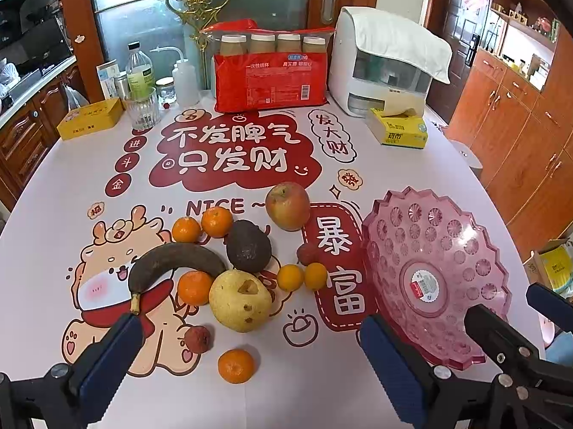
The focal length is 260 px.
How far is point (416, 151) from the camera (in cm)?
52.3
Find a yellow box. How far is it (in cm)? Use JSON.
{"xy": [91, 119], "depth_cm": 54.9}
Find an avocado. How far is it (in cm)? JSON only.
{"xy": [249, 247], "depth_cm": 32.0}
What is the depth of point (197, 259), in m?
0.335
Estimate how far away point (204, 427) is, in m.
0.240
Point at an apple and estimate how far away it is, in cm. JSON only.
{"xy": [288, 206], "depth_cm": 35.2}
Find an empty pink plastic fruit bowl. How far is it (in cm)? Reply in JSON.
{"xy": [434, 276], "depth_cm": 33.4}
